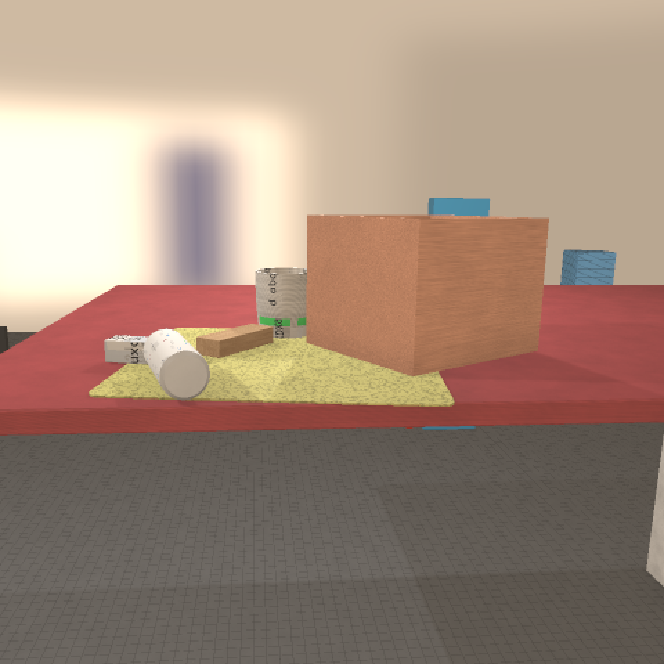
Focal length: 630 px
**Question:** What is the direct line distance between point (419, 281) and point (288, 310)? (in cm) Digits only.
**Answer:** 27.2

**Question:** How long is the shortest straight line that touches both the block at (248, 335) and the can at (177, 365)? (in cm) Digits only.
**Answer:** 6.5

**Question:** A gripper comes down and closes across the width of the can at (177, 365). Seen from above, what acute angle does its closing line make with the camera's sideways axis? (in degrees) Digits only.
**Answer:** 24

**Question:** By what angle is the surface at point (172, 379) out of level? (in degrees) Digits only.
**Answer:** 89

